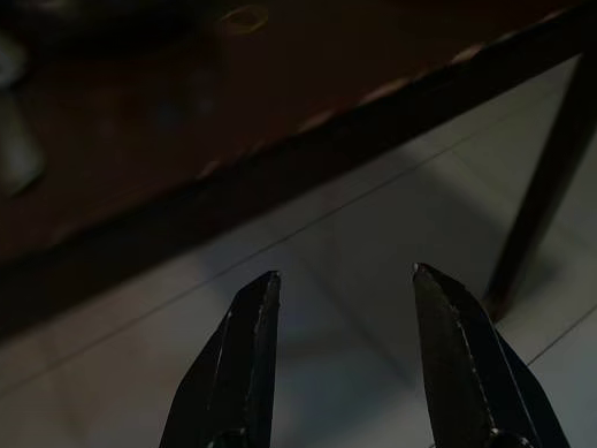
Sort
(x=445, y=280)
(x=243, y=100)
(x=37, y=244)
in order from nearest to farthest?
(x=445, y=280)
(x=37, y=244)
(x=243, y=100)

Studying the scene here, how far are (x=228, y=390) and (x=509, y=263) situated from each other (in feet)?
2.86

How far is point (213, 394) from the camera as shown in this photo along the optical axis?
71 mm

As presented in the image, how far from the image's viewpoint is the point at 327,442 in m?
0.85

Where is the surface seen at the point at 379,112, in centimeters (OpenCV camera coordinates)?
(5.8, -8.0, 33.5)

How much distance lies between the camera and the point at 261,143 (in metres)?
0.29

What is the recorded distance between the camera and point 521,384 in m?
0.07

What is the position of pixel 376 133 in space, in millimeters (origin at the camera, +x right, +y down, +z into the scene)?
(58, -67, 347)

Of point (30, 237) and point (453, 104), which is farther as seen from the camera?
point (453, 104)

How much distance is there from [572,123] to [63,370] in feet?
3.41

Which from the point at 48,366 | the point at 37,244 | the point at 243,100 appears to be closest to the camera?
the point at 37,244

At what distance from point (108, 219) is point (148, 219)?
0.075ft

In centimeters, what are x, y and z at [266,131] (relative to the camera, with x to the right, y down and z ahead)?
(-2.0, -5.9, 30.2)

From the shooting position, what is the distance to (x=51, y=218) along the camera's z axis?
26.4 centimetres

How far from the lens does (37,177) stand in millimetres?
288

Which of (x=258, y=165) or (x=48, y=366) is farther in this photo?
(x=48, y=366)

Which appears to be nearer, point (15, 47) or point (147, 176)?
point (147, 176)

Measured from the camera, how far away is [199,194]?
287 millimetres

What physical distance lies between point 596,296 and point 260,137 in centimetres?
102.5

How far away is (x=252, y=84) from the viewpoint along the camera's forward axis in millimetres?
344

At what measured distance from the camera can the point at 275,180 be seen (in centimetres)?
31.7

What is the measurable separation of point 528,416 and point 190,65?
36.1 centimetres

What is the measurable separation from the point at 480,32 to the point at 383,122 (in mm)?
118
